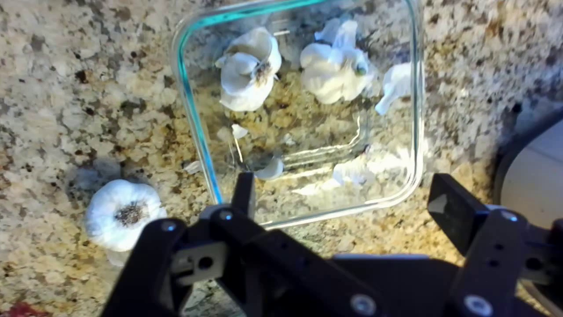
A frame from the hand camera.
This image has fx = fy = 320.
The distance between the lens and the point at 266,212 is 12.8 inches.
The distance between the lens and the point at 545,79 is 11.7 inches.
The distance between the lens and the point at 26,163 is 11.1 inches.
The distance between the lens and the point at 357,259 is 3.8 inches.
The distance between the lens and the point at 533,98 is 12.0 inches.
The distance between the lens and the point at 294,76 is 10.8 inches.
